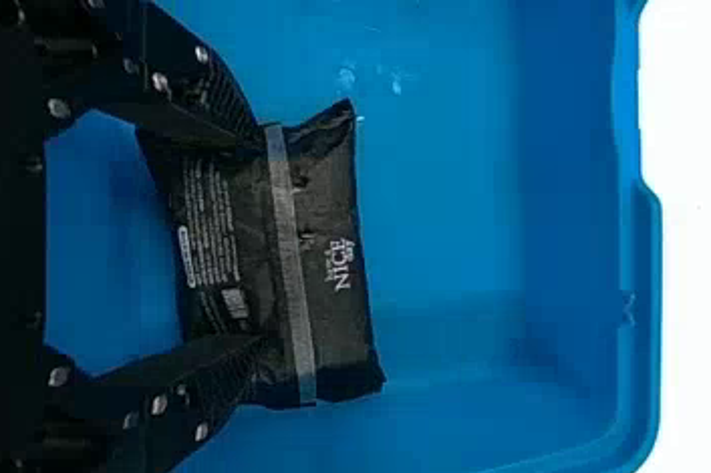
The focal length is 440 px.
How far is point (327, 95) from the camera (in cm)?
21.0
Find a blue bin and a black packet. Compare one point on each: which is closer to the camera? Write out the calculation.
Blue bin: at (510, 208), depth ~ 23.9 cm
Black packet: at (260, 198), depth ~ 17.1 cm
Compare the depths: 17.1 < 23.9
Closer: black packet
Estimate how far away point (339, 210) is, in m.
0.185
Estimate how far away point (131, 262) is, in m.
0.189
